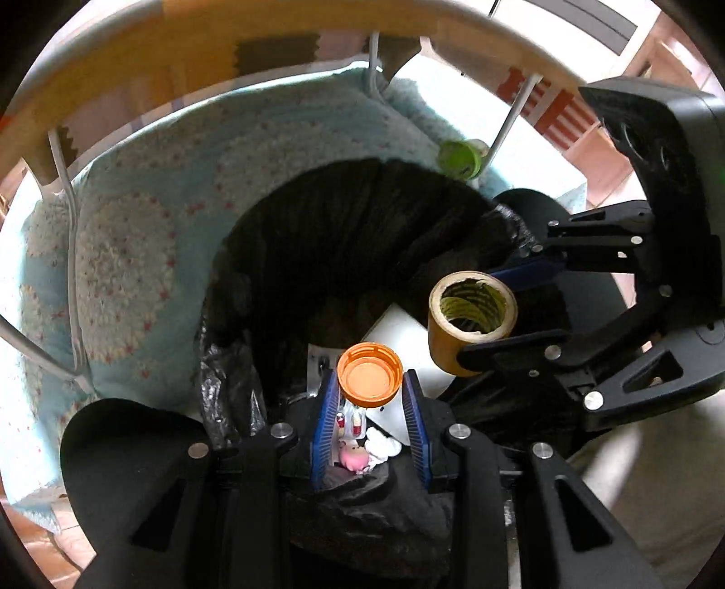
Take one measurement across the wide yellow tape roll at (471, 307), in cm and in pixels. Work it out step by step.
Real size ≈ 5.7 cm
Edges: (432, 359), (497, 279)
Size in pixels = √((497 − 432)² + (359 − 279)²) = 103 px
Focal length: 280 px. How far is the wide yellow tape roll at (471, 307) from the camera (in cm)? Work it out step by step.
Distance = focal length × real size / size in pixels = 280 × 5.7 / 103 = 15.5 cm
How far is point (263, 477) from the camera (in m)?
0.058
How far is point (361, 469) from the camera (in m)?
0.230
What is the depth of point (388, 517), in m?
0.127
